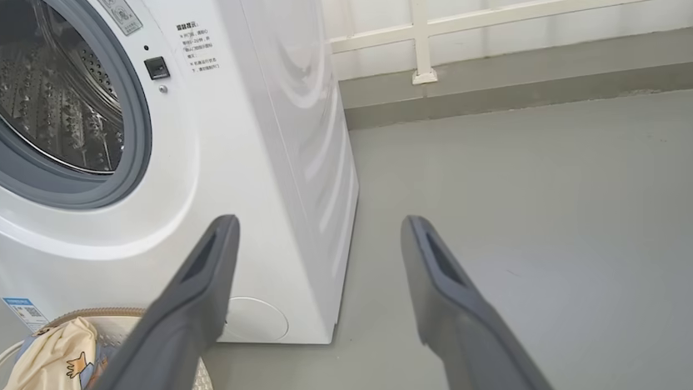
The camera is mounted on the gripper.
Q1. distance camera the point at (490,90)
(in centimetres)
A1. Its depth is about 104.6cm.

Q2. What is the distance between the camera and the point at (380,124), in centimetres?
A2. About 111.2cm from the camera.

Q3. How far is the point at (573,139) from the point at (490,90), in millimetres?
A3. My estimate is 231mm.

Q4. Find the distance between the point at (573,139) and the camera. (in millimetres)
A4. Somewhere near 914mm.

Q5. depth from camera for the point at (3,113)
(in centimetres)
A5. 51.3cm from the camera.

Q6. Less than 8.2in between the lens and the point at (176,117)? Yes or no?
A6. no

